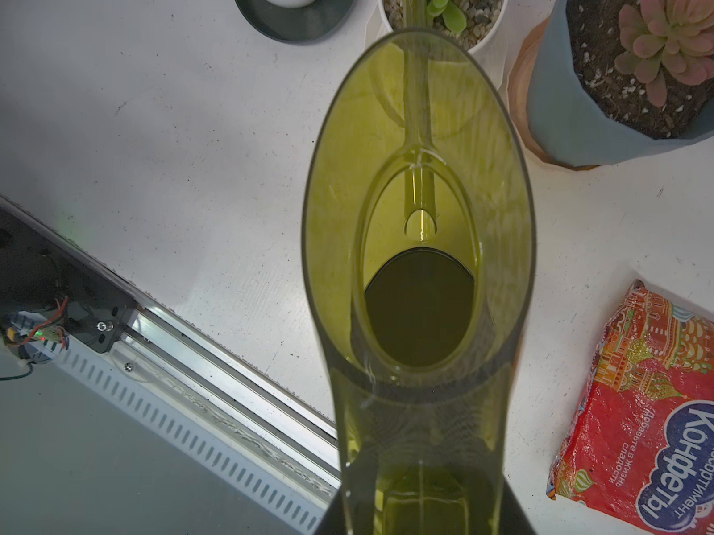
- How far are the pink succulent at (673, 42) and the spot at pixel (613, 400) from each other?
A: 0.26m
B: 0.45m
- A
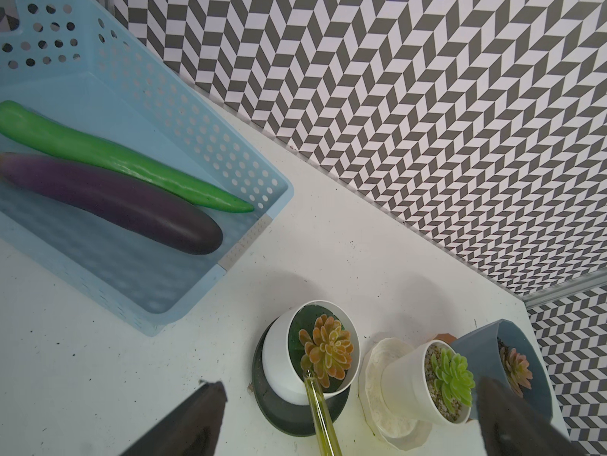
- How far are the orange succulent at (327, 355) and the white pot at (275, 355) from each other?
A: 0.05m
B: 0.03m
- A
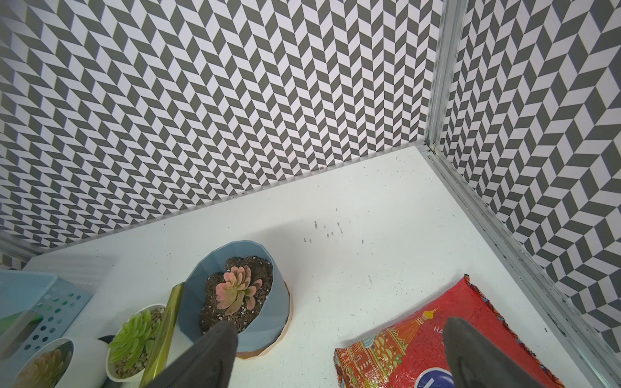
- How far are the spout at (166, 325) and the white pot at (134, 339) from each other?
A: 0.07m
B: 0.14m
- A
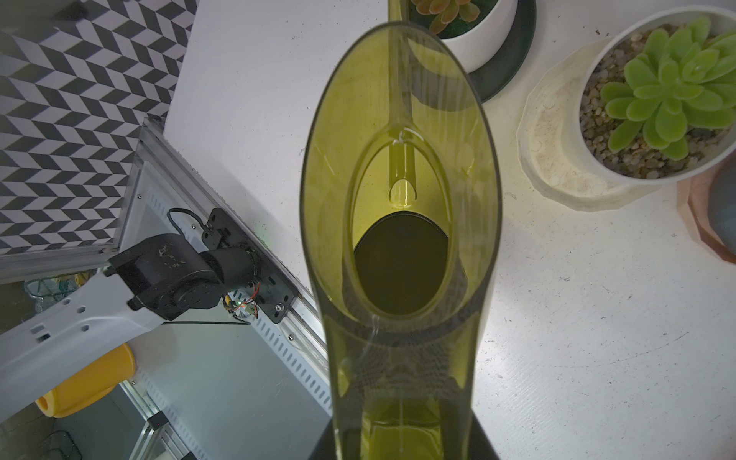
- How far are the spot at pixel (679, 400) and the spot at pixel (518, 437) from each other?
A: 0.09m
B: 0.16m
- B
